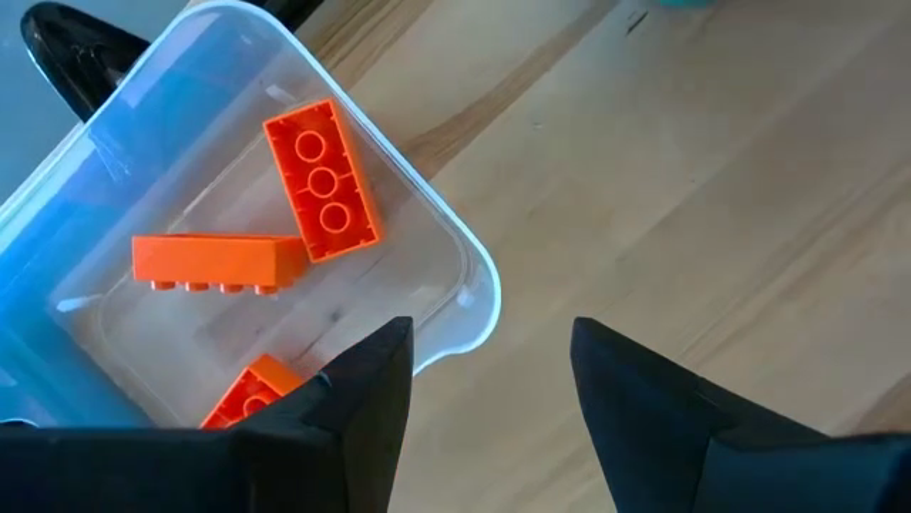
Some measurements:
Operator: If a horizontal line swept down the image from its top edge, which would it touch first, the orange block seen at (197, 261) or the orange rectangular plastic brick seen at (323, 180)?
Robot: The orange rectangular plastic brick.
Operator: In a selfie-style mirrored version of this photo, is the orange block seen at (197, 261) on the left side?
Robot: No.
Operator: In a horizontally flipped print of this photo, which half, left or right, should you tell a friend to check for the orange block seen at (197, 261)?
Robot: Right.
